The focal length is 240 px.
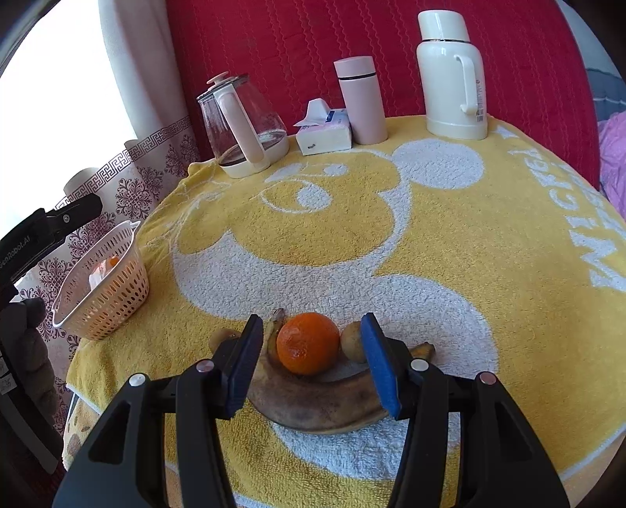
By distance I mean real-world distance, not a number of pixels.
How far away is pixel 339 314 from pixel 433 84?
0.401 m

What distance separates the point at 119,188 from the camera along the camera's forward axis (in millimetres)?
509

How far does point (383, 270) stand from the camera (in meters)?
0.185

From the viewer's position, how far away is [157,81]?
589 millimetres

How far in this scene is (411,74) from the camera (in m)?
0.546

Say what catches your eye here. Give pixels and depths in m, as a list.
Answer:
- basket (117, 296): 0.195 m
- browned banana (313, 406): 0.104 m
- orange (308, 343): 0.124 m

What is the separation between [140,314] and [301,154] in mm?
370

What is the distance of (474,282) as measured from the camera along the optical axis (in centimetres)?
14.9

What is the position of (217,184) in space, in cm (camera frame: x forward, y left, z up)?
(44.6, 19.1, 14.7)

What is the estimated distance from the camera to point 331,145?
1.259 ft

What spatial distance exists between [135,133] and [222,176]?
0.470m

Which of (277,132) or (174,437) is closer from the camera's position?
(174,437)

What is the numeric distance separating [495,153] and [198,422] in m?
0.429

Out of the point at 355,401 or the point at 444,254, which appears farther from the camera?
the point at 444,254

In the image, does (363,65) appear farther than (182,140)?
No

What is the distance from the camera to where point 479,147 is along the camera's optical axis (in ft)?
0.922

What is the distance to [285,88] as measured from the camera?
0.669 meters

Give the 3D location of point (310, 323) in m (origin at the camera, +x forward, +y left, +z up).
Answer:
(0.133, 0.001, -0.038)
